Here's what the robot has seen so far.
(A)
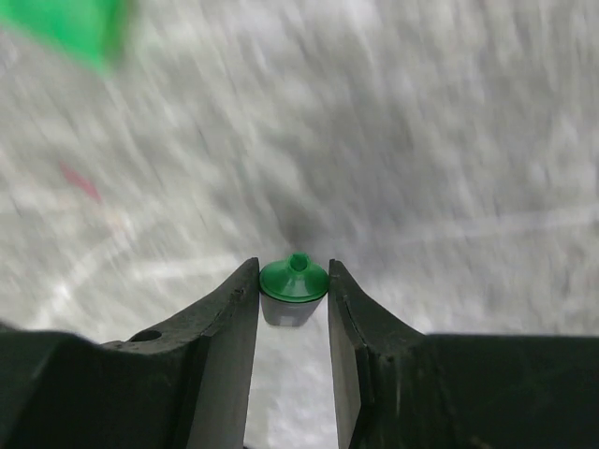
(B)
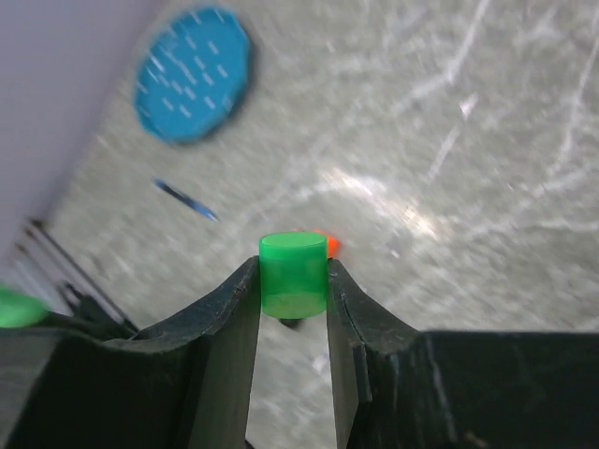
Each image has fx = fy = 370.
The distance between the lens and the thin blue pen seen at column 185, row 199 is 19.0 inches.
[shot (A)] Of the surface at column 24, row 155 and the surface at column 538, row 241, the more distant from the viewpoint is the surface at column 538, row 241.
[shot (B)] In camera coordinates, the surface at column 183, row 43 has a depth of 20.6 inches.
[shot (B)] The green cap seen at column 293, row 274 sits 5.3 inches from the camera.
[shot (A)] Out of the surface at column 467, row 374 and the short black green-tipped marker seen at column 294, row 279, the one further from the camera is the short black green-tipped marker seen at column 294, row 279.
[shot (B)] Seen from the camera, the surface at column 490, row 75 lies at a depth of 14.0 inches.
